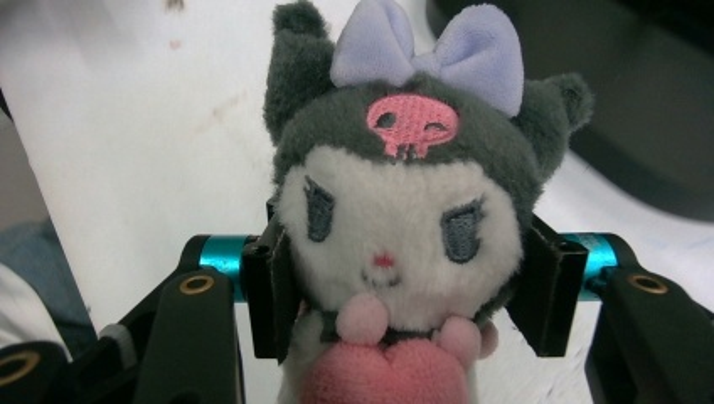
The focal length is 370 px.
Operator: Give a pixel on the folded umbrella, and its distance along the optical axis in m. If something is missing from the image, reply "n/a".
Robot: n/a
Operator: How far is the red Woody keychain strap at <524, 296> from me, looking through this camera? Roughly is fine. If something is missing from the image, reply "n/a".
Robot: n/a
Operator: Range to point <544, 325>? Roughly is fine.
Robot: 0.08 metres
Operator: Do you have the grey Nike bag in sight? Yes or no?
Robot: No
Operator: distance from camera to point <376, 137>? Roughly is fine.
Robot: 0.06 metres
